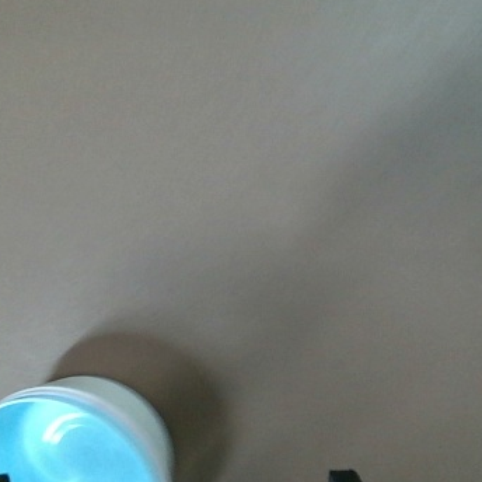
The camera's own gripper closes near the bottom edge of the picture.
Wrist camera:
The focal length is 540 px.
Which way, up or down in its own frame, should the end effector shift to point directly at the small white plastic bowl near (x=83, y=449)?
Down
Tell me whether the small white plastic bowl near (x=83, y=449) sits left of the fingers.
Yes
